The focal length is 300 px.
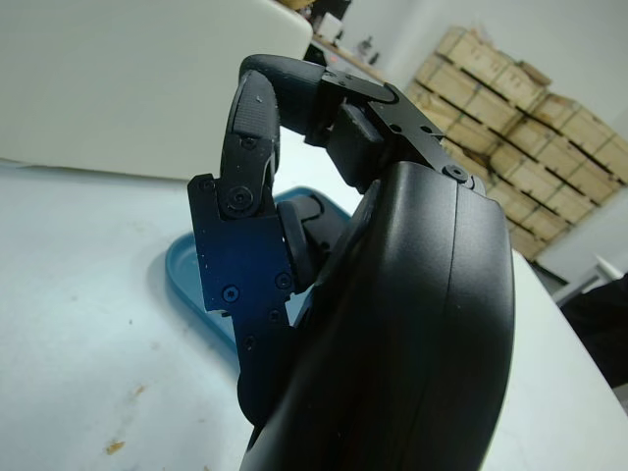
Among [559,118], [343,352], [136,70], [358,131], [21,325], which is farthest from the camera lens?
[559,118]

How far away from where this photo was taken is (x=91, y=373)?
0.492 ft

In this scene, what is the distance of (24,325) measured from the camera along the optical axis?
149 millimetres

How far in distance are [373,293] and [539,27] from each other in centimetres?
401.8

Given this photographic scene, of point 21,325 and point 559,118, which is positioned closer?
point 21,325

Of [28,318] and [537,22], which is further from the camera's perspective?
[537,22]

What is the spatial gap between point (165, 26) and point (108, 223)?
141 mm

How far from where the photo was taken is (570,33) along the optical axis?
8.939ft

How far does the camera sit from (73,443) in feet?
0.421

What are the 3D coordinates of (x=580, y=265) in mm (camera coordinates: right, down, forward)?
(3355, 409, 3558)

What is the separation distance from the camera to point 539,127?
2833mm

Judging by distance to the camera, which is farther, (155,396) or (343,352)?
(155,396)

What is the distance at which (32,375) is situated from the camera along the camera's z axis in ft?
0.450

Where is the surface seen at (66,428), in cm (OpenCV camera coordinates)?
(-10.9, 8.9, 13.0)

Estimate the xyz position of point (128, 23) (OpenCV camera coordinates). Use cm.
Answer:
(-11.1, -13.1, 18.3)

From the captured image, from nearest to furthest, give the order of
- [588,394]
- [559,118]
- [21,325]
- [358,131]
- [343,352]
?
[343,352]
[358,131]
[21,325]
[588,394]
[559,118]

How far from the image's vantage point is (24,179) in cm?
20.7

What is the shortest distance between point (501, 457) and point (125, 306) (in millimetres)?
323

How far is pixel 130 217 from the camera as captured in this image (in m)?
0.229

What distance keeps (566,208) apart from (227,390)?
4.254 meters

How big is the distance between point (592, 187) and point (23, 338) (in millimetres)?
4252

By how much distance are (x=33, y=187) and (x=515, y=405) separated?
0.475 metres

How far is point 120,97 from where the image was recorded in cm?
21.0
